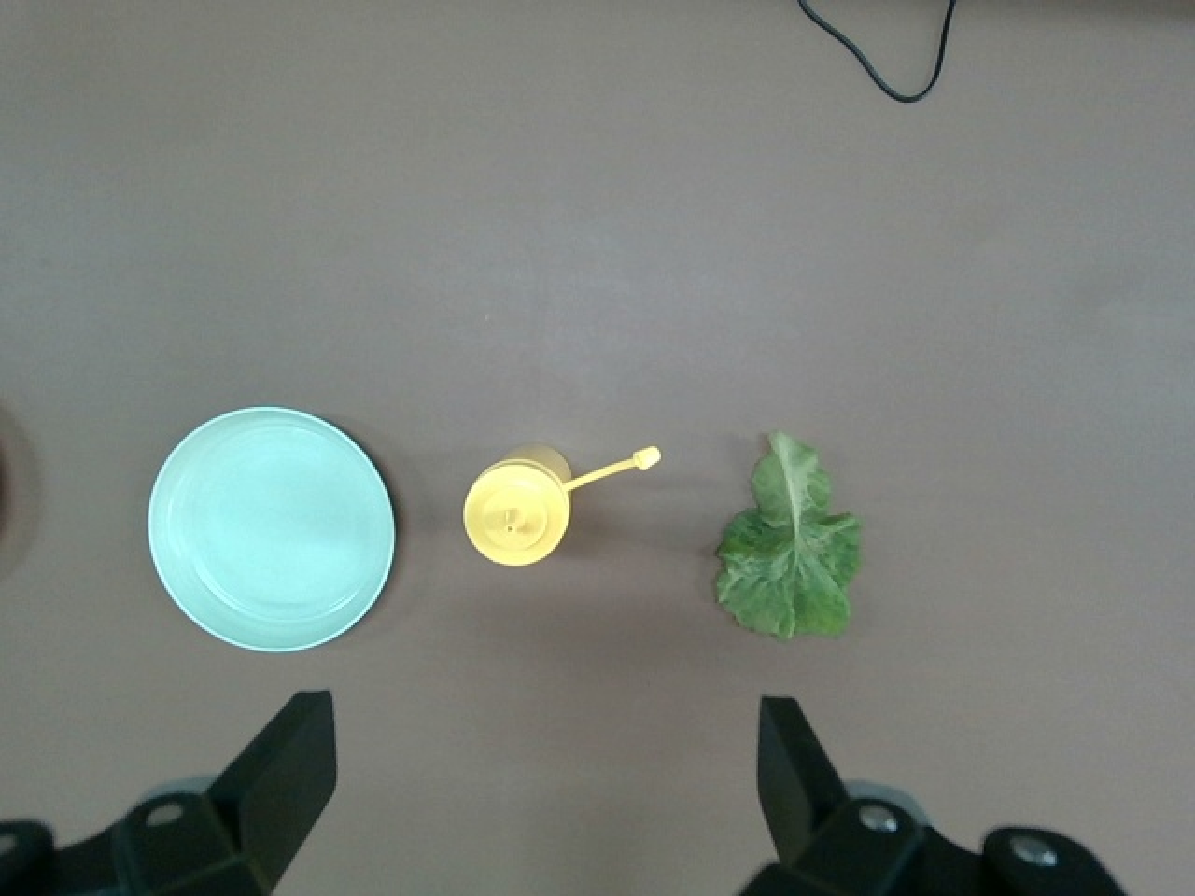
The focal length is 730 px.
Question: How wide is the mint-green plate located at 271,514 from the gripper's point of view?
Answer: I'd put it at 0.198 meters.

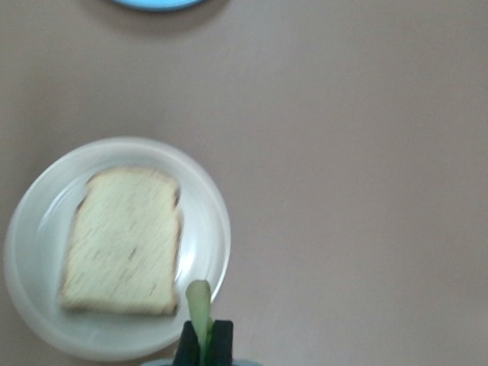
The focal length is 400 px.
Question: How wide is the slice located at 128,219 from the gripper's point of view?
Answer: I'd put it at 0.098 meters.

